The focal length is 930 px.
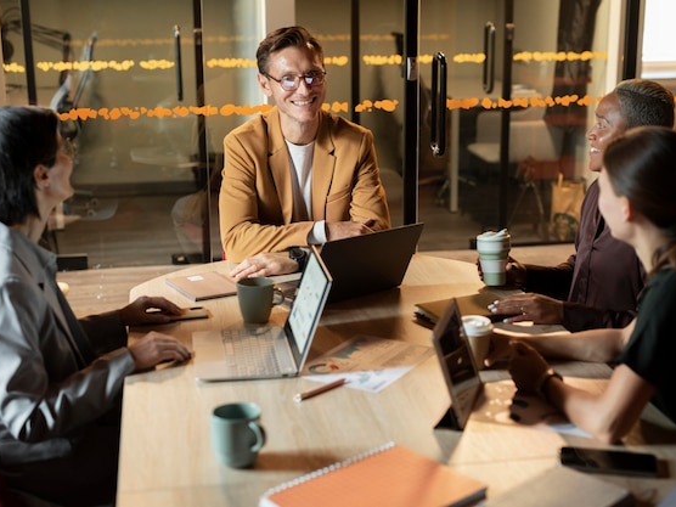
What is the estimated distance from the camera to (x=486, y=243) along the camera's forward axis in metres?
2.39

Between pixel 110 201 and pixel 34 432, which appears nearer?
pixel 34 432

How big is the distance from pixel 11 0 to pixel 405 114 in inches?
79.1

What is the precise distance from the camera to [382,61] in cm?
495

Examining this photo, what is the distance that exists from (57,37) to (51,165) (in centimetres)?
293

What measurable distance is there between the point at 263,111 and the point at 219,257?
0.83m

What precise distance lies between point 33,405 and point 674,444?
112 cm

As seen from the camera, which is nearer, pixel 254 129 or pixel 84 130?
pixel 254 129

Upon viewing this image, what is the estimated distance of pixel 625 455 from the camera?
1.45 metres

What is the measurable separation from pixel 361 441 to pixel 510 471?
0.25m

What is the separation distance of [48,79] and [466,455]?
373 cm

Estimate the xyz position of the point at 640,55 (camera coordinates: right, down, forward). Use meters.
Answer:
(1.63, -1.07, 4.98)

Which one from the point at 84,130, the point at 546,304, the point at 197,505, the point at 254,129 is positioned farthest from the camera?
the point at 84,130

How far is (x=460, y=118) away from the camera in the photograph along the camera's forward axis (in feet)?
17.3

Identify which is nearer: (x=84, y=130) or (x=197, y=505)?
(x=197, y=505)

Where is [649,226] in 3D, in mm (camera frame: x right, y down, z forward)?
(547, -47, 1620)

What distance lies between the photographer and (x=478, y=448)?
150cm

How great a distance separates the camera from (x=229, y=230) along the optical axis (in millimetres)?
2844

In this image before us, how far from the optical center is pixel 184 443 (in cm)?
153

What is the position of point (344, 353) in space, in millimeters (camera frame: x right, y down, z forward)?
(14, 209, 1945)

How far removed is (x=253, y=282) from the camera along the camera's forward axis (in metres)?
2.17

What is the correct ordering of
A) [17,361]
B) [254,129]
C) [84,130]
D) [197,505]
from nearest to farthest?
[197,505] → [17,361] → [254,129] → [84,130]

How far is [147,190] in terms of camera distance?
498cm
